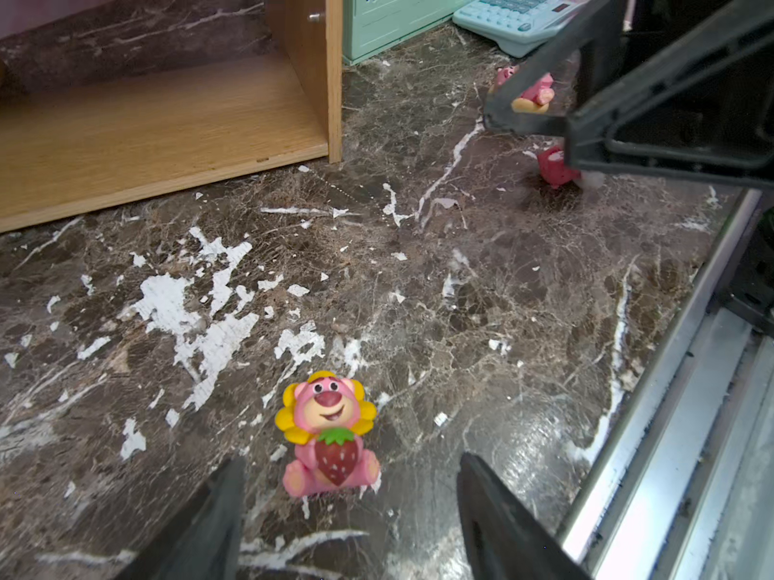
Which side of the fingers is the strawberry at x=334, y=448 on, and how far over? Answer in meters. Answer: Left 0.008 m.
From the jaws, how far left or right is the pink bear figurine at x=325, y=417? Answer in meters. Answer: Left 0.014 m.
How far must I push the gripper forward so the fingertips line up with the strawberry at x=334, y=448? Answer in meters. Answer: 0.046 m.
How far is the pink bear figurine at x=325, y=417 in front of your fingers, counting only the gripper's forward direction? Answer in meters. Answer: 0.061 m.
